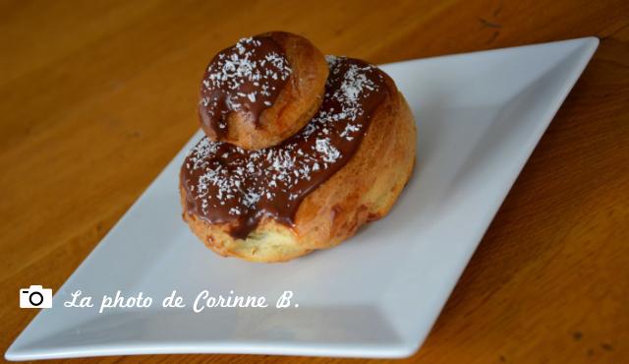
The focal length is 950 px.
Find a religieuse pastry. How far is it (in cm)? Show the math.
Position in the image: (294, 149)
Opposite edges: (188, 223), (392, 80)
Span in pixels = sqrt((392 - 188)**2 + (223 - 80)**2) = 249 px
True span ~ 8.4 cm
Depth = focal length * true span / span in pixels = 950 * 8.4 / 249 = 32.0 cm
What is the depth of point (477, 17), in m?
0.417
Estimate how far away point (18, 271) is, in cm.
40.5
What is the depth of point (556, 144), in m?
0.329
